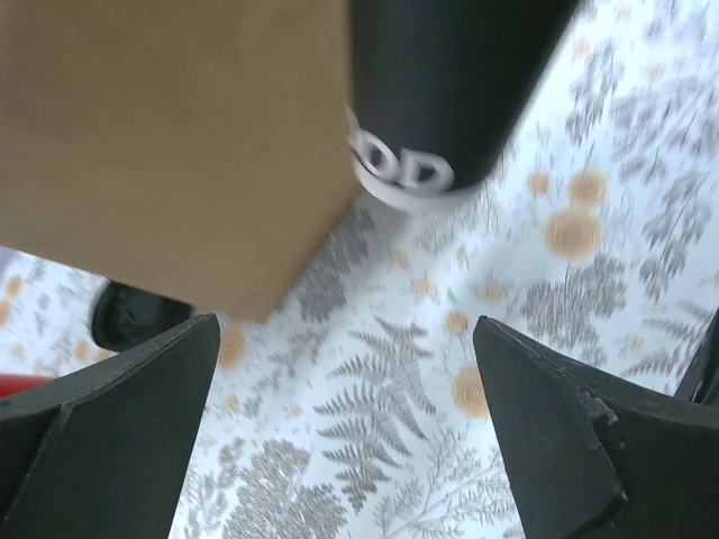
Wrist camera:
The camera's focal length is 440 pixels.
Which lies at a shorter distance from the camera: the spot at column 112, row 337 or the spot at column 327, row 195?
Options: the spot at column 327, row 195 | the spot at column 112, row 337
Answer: the spot at column 327, row 195
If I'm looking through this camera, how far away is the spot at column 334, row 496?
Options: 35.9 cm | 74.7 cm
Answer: 35.9 cm
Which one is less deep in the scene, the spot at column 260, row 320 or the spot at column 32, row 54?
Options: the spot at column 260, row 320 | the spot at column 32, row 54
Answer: the spot at column 32, row 54
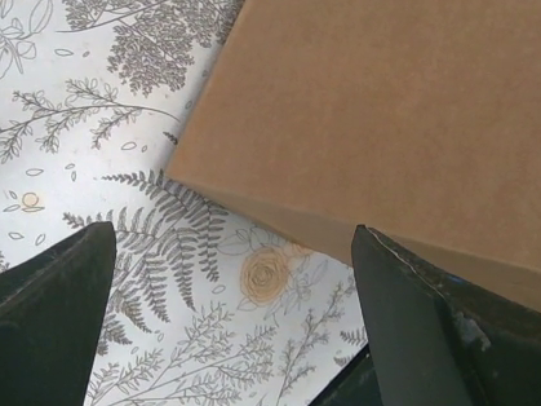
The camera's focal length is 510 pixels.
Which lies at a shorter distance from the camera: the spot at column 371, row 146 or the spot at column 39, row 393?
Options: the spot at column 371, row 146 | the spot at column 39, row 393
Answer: the spot at column 39, row 393
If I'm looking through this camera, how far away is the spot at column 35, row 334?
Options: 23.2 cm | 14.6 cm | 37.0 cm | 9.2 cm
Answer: 9.2 cm
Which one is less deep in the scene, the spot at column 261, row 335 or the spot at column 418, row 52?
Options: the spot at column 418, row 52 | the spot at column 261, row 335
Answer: the spot at column 418, row 52
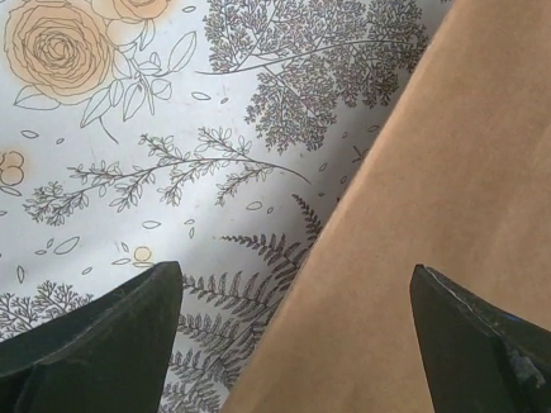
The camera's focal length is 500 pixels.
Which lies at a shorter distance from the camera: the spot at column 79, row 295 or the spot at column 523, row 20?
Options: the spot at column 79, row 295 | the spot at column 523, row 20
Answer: the spot at column 523, row 20
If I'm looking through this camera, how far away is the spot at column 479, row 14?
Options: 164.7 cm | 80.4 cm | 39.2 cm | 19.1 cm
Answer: 19.1 cm
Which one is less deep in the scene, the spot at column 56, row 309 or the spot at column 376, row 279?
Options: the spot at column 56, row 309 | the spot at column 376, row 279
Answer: the spot at column 376, row 279
